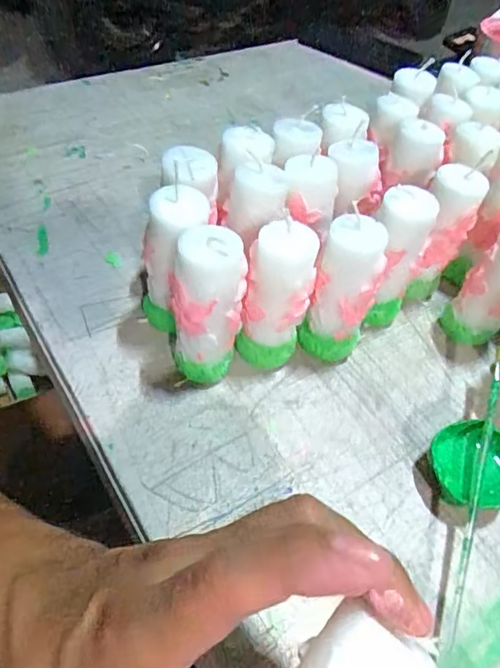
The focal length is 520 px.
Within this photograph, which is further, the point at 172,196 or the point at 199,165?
the point at 199,165

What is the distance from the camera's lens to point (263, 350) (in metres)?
0.356

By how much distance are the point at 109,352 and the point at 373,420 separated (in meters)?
0.191

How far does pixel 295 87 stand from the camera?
652 mm

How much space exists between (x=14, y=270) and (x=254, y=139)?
222mm

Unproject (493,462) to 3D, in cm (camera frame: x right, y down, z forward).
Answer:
(14.8, 7.8, 31.7)

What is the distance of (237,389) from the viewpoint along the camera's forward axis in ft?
1.169

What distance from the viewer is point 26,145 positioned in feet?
1.713

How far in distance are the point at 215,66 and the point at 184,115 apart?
0.469ft

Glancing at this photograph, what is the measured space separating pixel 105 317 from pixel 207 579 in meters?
0.278

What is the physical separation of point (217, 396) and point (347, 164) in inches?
7.22

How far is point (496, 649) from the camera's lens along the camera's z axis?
0.276 meters

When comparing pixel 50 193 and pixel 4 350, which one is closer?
pixel 50 193

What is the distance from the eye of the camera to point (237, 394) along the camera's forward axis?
355mm

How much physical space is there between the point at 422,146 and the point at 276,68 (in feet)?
1.134

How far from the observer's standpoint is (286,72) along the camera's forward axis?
25.85 inches

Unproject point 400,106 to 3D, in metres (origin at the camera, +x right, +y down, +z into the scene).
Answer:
(0.123, -0.185, 0.425)

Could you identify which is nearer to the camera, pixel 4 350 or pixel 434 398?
pixel 434 398

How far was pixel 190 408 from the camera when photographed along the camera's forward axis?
34.6 cm

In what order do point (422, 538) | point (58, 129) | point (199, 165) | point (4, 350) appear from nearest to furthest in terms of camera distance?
1. point (422, 538)
2. point (199, 165)
3. point (58, 129)
4. point (4, 350)

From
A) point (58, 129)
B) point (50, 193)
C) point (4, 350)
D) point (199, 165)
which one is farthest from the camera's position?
point (4, 350)

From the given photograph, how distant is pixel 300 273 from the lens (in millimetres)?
308

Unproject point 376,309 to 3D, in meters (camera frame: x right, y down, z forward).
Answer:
(0.095, -0.018, 0.392)
